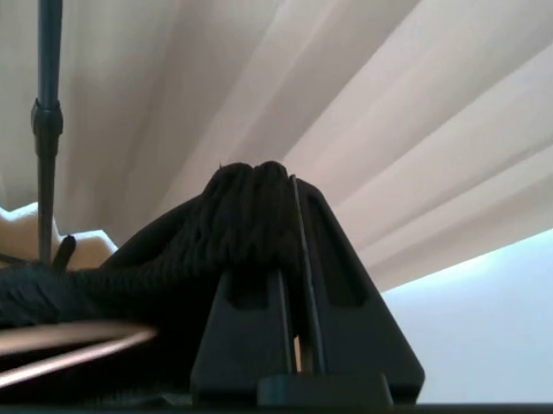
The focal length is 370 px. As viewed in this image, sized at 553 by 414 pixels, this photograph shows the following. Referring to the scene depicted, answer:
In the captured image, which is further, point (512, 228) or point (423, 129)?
point (512, 228)

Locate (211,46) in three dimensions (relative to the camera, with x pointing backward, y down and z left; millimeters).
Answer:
(-571, -247, 101)

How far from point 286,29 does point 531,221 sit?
70.0cm

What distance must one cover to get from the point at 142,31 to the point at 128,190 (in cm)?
48.9

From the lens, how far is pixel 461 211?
0.84 m

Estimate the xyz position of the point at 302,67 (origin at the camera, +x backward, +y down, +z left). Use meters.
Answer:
(-0.578, -0.214, -0.038)

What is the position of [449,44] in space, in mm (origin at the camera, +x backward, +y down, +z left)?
(-509, -216, -228)

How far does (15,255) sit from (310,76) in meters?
1.00

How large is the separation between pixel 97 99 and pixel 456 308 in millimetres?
1006

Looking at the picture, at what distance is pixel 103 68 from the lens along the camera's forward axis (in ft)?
2.03

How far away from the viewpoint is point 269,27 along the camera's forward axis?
1.713 ft

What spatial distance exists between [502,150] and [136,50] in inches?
25.21

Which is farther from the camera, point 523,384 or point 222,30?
point 523,384

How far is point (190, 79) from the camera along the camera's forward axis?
2.067 ft

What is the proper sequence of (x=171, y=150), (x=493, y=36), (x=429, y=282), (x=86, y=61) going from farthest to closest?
(x=429, y=282) → (x=171, y=150) → (x=86, y=61) → (x=493, y=36)

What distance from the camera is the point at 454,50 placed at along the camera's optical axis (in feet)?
1.70

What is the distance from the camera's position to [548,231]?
88.7 centimetres

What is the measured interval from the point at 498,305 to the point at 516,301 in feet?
0.14

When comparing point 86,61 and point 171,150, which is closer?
point 86,61

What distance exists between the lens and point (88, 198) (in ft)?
3.32

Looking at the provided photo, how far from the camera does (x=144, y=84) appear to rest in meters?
0.66

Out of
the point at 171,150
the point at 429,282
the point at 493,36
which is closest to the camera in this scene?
the point at 493,36

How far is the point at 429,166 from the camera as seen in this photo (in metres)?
0.72
